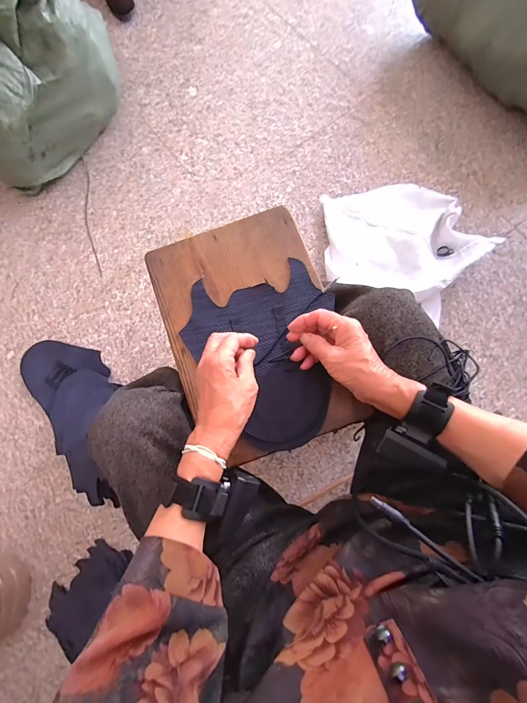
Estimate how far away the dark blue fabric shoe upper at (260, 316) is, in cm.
43.2
